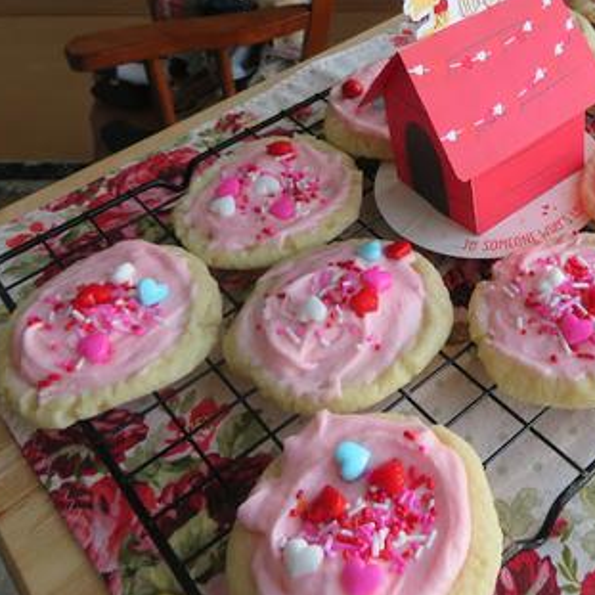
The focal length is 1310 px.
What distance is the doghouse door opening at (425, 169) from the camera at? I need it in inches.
20.8
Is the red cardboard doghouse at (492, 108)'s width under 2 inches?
no
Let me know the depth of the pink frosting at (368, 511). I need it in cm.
41.7
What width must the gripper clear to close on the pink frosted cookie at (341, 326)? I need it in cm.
8.3
